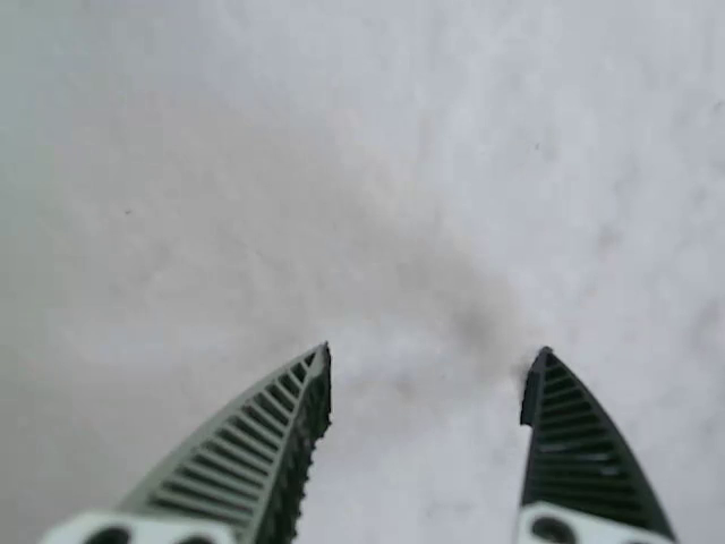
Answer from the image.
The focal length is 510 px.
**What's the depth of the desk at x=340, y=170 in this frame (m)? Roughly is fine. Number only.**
0.12

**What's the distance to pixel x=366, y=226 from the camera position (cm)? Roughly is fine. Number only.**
13

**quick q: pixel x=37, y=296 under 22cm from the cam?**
yes

